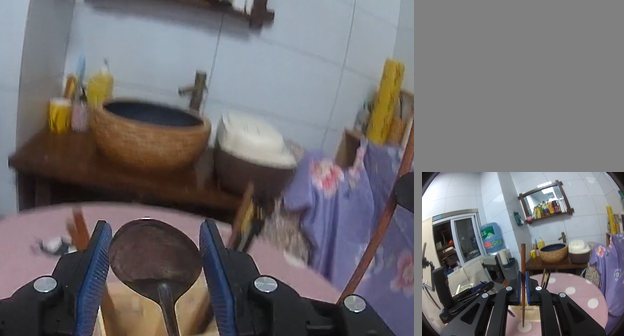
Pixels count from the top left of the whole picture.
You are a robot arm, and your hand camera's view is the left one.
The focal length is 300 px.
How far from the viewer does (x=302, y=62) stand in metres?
1.202

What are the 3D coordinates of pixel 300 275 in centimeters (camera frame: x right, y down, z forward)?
(20.2, 22.3, 58.7)

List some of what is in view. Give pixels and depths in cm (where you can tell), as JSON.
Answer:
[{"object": "woven basin", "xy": [151, 131], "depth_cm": 78.6}, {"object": "dark wooden spoon", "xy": [156, 259]}, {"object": "rice cooker", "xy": [255, 150], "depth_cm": 78.8}, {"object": "wooden counter", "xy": [106, 170], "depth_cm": 81.5}, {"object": "curved reddish utensil", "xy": [388, 204]}]

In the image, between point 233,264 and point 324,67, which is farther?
point 324,67

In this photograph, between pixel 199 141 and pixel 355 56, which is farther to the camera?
pixel 355 56

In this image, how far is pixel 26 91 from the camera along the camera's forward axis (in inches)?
30.27

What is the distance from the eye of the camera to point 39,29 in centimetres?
74.0

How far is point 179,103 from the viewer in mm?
1202

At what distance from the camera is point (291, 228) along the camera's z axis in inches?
35.99

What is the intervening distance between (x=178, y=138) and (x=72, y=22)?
27.05 inches

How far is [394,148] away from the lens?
102.8 centimetres

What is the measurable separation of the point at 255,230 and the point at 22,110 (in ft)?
2.615

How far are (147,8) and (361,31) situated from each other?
3.175ft

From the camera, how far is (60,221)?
1.781ft

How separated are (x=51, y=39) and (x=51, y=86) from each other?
19.2 cm

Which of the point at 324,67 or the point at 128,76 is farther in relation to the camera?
the point at 324,67

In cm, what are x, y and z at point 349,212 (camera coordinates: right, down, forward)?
(46.7, 14.6, 90.2)

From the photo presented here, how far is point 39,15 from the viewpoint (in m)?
0.714
